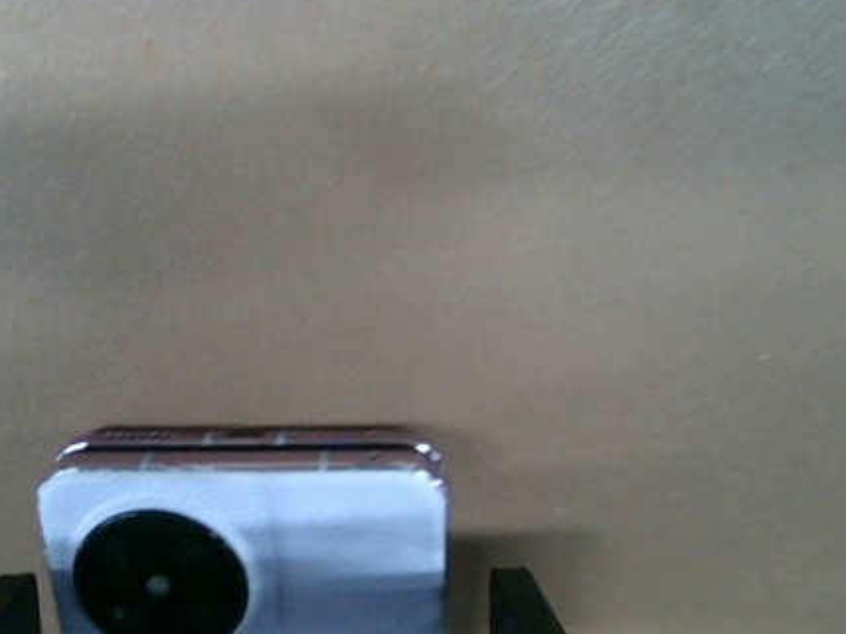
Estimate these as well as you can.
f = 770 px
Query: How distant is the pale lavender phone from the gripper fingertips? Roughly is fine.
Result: 0.03 m
